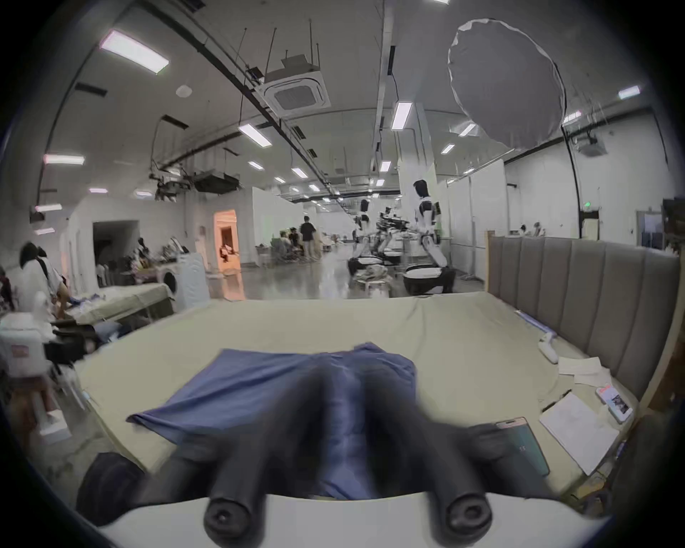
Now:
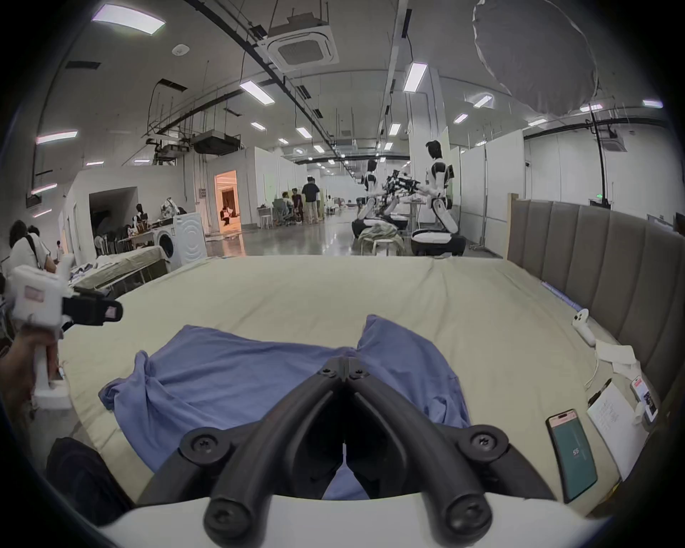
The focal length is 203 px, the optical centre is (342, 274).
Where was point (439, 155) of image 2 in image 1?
[426, 194]
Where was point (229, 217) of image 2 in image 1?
[227, 255]
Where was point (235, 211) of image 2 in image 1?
[234, 249]
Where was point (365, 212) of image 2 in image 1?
[360, 250]
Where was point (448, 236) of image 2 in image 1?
[438, 270]
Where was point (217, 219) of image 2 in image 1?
[216, 257]
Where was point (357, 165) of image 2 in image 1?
[351, 202]
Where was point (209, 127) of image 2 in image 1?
[210, 167]
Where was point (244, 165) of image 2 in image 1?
[242, 204]
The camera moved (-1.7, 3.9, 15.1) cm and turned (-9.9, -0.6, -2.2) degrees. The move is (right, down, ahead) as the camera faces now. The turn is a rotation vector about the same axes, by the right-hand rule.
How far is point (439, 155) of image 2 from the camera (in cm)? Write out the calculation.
Same point in image 1: (426, 194)
Lens distortion: too large to triangulate
Depth ≈ 212.3 cm
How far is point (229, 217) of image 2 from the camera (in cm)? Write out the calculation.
Same point in image 1: (227, 255)
Lens distortion: too large to triangulate
Depth ≈ 729.8 cm
